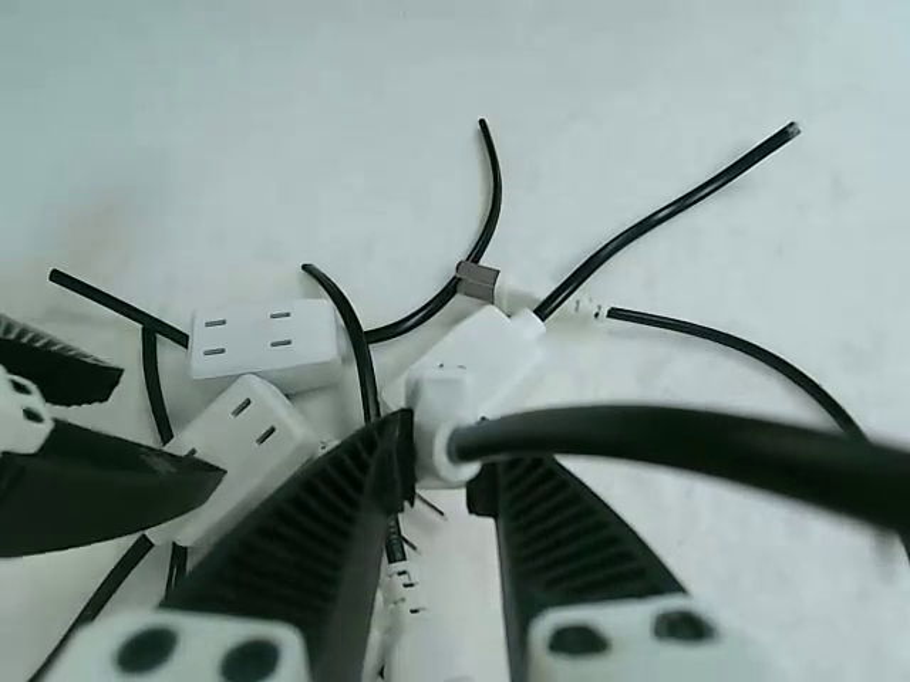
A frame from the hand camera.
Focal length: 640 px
Question: Could a parallel gripper set to 1.5 centimetres close around the white plug located at [282, 341]? Yes or no?
Answer: No

Question: Before I go further, how long is the white plug located at [282, 341]?
Answer: The longest side of the white plug located at [282, 341] is approximately 5.0 centimetres.

Question: Tell me the distance between the camera and the white plug located at [282, 341].
Answer: The distance from the camera to the white plug located at [282, 341] is 21.6 centimetres.

